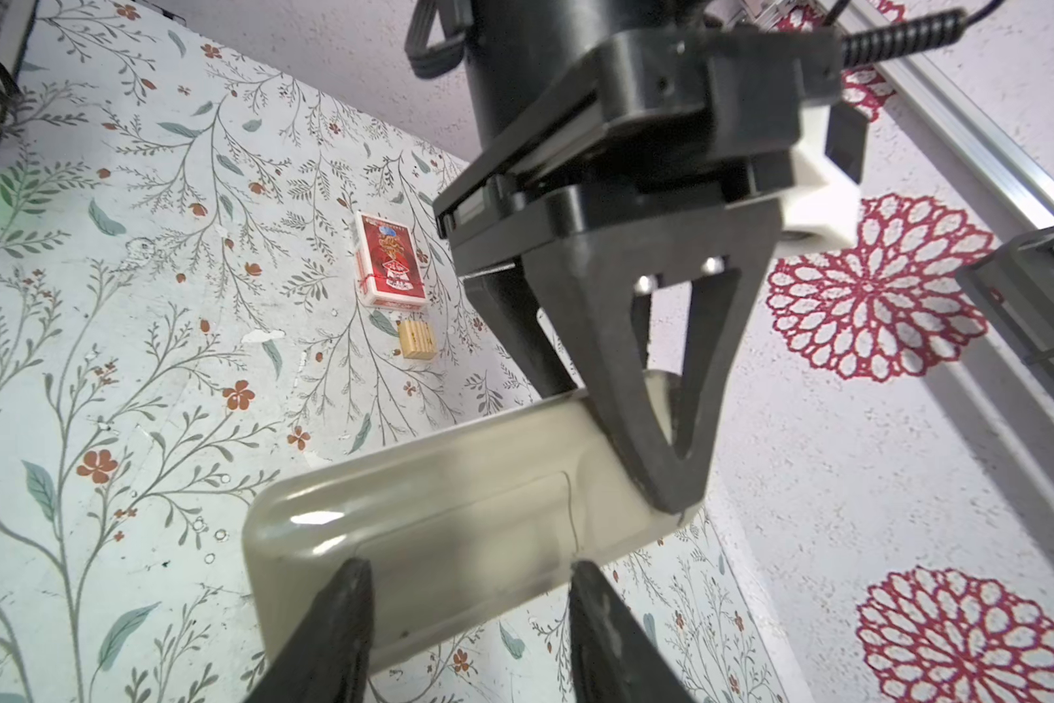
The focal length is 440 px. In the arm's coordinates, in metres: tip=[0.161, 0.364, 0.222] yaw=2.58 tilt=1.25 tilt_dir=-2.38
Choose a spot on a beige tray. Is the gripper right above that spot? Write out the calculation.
Beige tray: at (444, 510)
Spot straight below the gripper: (437, 595)
Error right in the image ~ -0.004 m
Error up in the image ~ 0.015 m
Image right, in the arm's axes = (cos(yaw), sin(yaw)) = (cos(2.58), sin(2.58)) = (-0.846, 0.533)
Image up, in the arm's axes = (-sin(yaw), cos(yaw)) = (-0.533, -0.846)
Move = error right * image right + error up * image up = -0.004 * (-0.846, 0.533) + 0.015 * (-0.533, -0.846) = (-0.005, -0.015) m
Goal = tip + move = (0.161, 0.364) + (-0.005, -0.015) = (0.156, 0.349) m
Distance to move = sqrt((-0.005)**2 + (-0.015)**2) = 0.016 m
Lined up (within 0.02 m)? 0.016 < 0.02, so yes
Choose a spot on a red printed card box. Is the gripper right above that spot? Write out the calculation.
Red printed card box: at (389, 263)
Spot straight below the gripper: (437, 595)
Error right in the image ~ 0.040 m (measured in the arm's xy plane; from this camera angle, the point appears left of the landing spot)
Error up in the image ~ 0.287 m
Image right, in the arm's axes = (cos(yaw), sin(yaw)) = (cos(2.58), sin(2.58)) = (-0.846, 0.533)
Image up, in the arm's axes = (-sin(yaw), cos(yaw)) = (-0.533, -0.846)
Move = error right * image right + error up * image up = 0.040 * (-0.846, 0.533) + 0.287 * (-0.533, -0.846) = (-0.187, -0.221) m
Goal = tip + move = (0.161, 0.364) + (-0.187, -0.221) = (-0.026, 0.143) m
Distance to move = sqrt((-0.187)**2 + (-0.221)**2) = 0.289 m
Lined up (within 0.02 m)? 0.289 >= 0.02, so no
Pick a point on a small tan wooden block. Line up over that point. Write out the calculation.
Small tan wooden block: at (415, 341)
Spot straight below the gripper: (437, 595)
Error right in the image ~ 0.080 m (measured in the arm's xy plane; from this camera angle, the point appears left of the landing spot)
Error up in the image ~ 0.226 m
Image right, in the arm's axes = (cos(yaw), sin(yaw)) = (cos(2.58), sin(2.58)) = (-0.846, 0.533)
Image up, in the arm's axes = (-sin(yaw), cos(yaw)) = (-0.533, -0.846)
Move = error right * image right + error up * image up = 0.080 * (-0.846, 0.533) + 0.226 * (-0.533, -0.846) = (-0.188, -0.149) m
Goal = tip + move = (0.161, 0.364) + (-0.188, -0.149) = (-0.027, 0.215) m
Distance to move = sqrt((-0.188)**2 + (-0.149)**2) = 0.240 m
Lined up before moving (within 0.02 m)? 0.240 >= 0.02, so no
